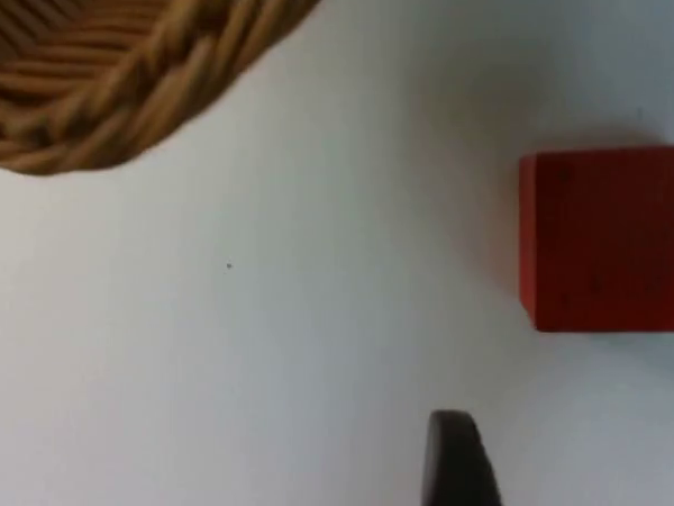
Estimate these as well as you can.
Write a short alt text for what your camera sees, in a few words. Red block and wicker basket on white surface
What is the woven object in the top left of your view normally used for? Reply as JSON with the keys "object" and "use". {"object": "wicker basket", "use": "holding or carrying things"}
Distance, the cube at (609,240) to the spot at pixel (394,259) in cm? 7.8
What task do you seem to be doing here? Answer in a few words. Probably putting the block in the basket
